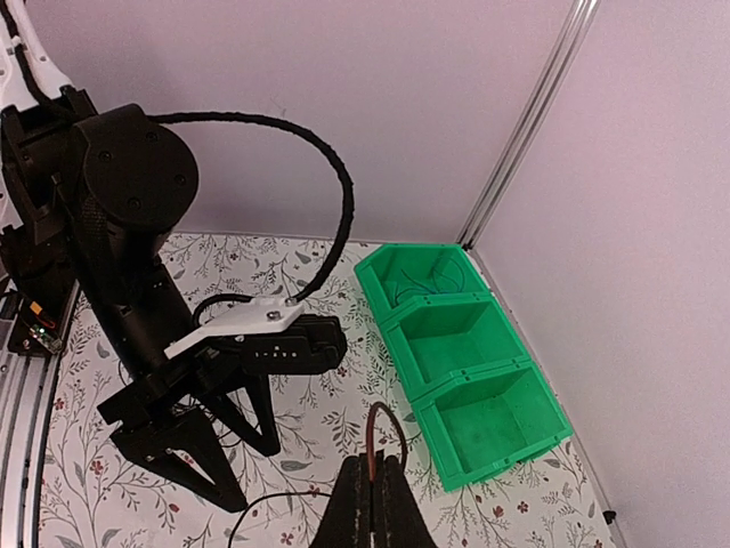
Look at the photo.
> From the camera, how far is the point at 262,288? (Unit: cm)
56.5 centimeters
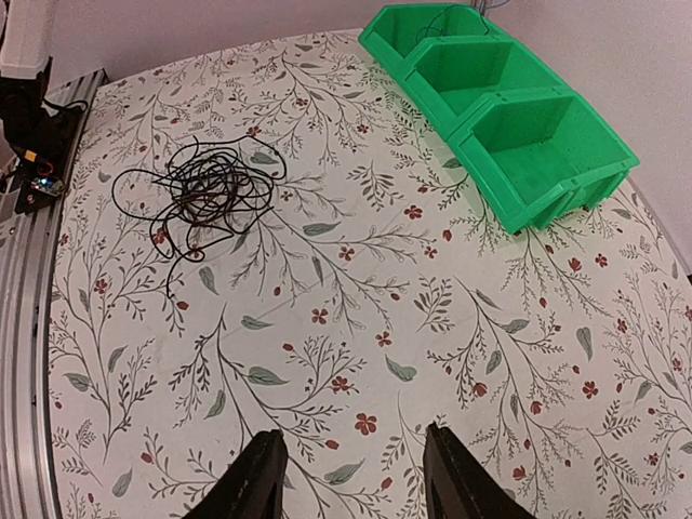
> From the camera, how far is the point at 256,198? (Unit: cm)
35.3 centimeters
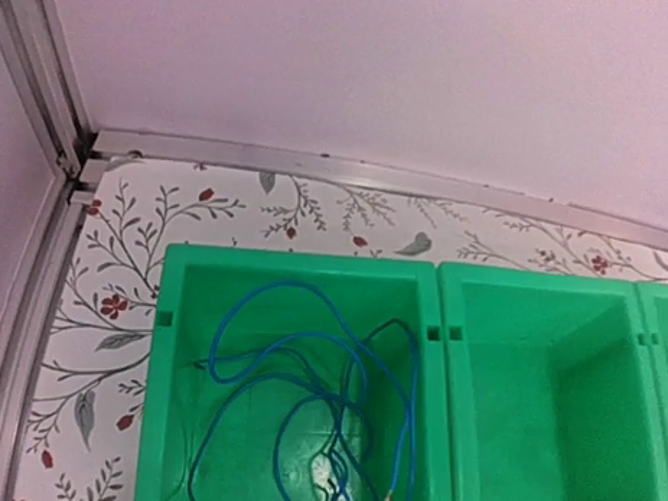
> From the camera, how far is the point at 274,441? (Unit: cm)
24.3 centimeters
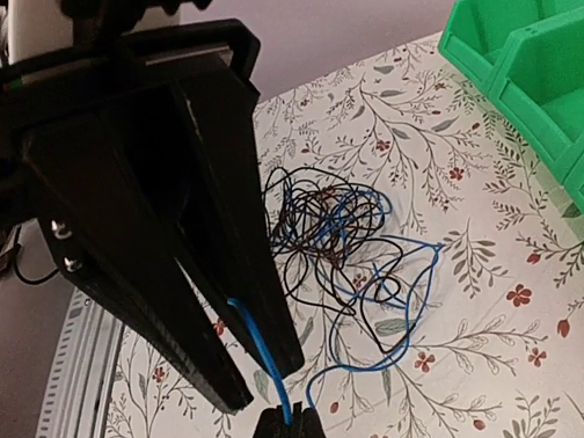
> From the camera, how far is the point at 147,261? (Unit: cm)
8.0 centimeters
